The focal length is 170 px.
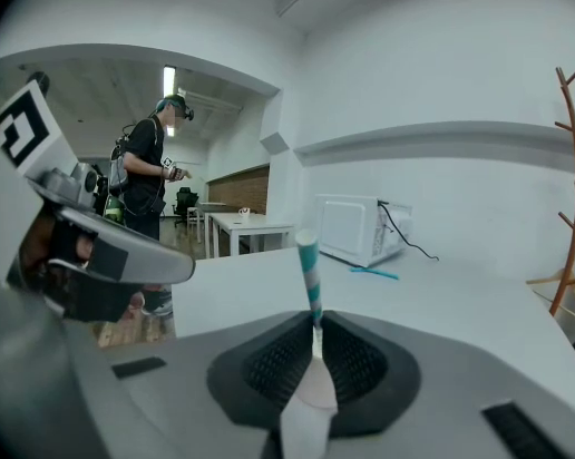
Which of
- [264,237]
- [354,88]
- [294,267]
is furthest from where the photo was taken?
[264,237]

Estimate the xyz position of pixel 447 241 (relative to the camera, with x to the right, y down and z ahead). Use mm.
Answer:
(871, 69, 680)

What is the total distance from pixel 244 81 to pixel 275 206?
4.407 ft

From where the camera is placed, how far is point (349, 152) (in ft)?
4.02

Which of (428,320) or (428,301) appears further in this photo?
(428,301)

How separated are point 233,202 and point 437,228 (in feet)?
11.85

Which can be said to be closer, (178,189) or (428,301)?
(428,301)

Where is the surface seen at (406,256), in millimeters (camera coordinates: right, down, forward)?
(574, 138, 694)

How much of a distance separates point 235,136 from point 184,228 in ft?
8.71

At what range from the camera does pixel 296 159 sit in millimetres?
1645

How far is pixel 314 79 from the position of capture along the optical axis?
51.74 inches

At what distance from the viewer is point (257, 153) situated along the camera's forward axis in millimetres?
2366

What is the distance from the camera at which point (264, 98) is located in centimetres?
227.8

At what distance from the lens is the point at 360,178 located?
1.15m

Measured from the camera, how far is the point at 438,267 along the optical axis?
21.62 inches

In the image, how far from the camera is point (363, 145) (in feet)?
3.64

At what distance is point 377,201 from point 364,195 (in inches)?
28.65

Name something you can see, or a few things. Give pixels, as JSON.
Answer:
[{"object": "straw", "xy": [309, 269]}]
